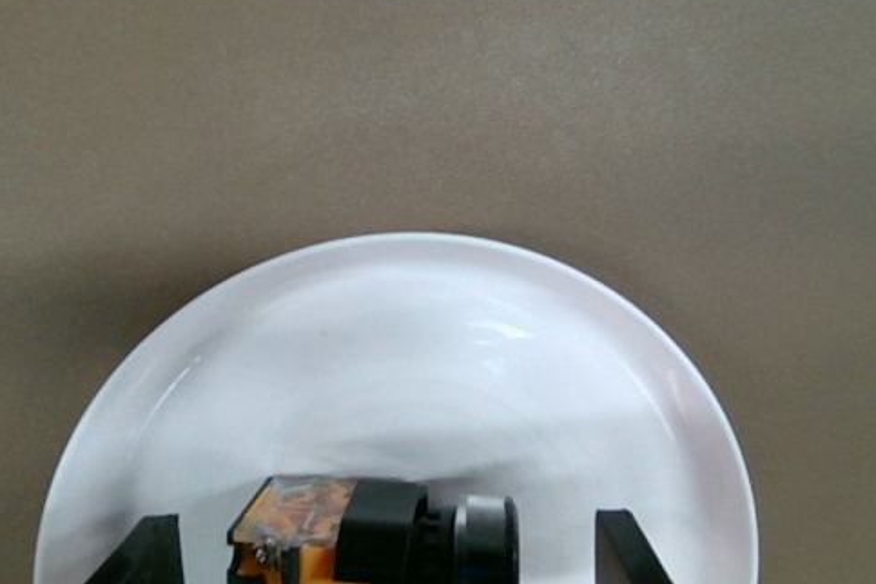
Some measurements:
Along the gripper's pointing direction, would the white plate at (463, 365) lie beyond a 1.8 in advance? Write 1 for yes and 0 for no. 0
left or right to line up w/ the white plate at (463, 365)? right
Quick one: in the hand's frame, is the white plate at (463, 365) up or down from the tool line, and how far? 1.2 in up
